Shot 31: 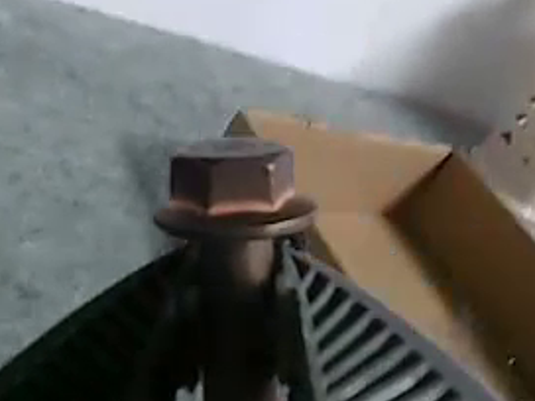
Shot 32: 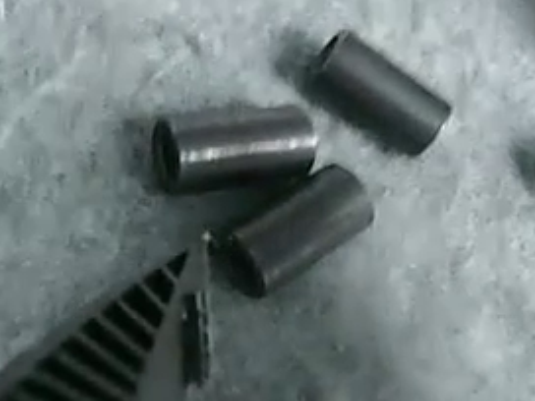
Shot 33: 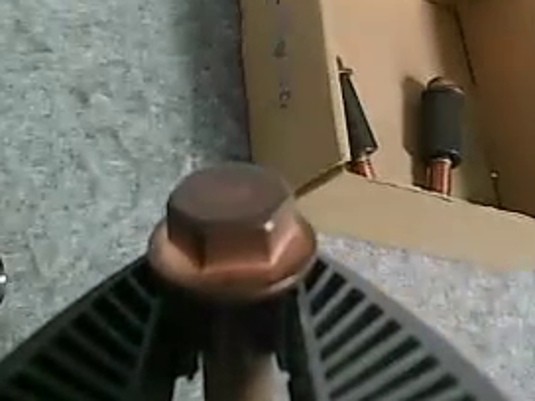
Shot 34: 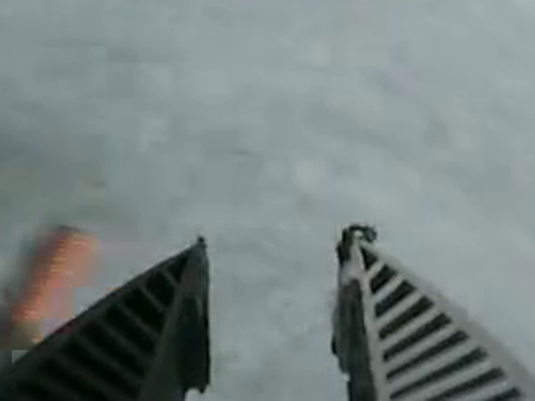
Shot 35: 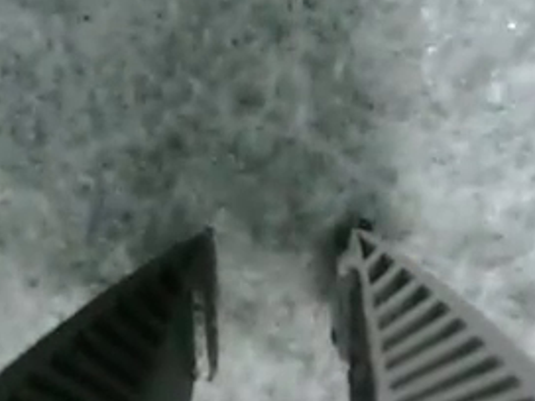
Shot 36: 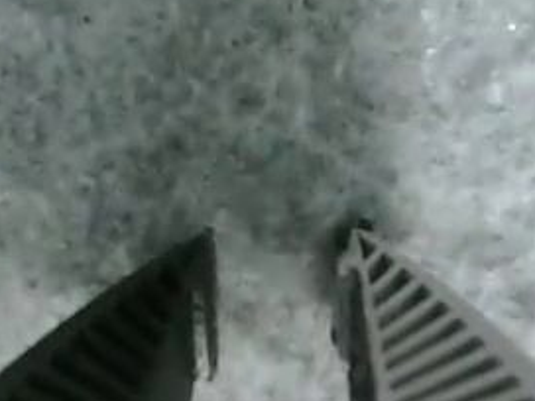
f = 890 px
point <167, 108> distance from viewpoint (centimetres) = 12.5
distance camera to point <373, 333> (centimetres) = 10.6
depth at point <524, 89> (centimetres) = 12.9
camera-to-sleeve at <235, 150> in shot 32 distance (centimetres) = 19.5
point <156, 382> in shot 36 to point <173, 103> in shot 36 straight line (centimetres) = 4.0
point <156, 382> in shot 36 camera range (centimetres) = 10.5
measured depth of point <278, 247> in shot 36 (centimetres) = 12.9
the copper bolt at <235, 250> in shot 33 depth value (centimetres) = 11.1
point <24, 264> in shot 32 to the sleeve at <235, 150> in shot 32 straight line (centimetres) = 5.0
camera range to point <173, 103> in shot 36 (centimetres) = 12.4
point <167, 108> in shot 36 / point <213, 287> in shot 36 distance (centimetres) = 2.6
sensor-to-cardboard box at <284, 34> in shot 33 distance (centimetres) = 34.2
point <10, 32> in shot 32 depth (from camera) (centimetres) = 19.8
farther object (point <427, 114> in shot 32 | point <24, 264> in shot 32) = point <427, 114> in shot 32
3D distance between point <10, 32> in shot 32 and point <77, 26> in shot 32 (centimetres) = 1.6
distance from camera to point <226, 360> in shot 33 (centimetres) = 11.6
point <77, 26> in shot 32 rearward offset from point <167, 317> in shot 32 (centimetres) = 8.9
